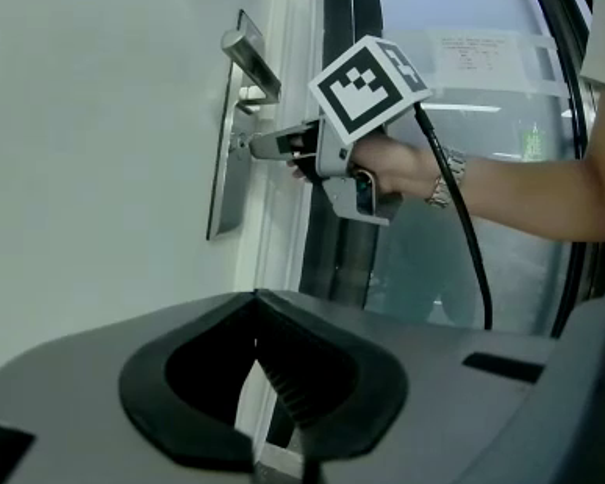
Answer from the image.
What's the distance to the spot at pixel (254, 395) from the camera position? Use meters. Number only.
0.480
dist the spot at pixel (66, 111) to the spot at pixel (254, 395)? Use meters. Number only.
0.570
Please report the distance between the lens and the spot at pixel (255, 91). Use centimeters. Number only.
26.0
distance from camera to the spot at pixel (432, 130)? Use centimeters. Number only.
18.0
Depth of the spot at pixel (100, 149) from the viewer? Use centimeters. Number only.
12.5
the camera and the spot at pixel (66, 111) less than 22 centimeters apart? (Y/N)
Y
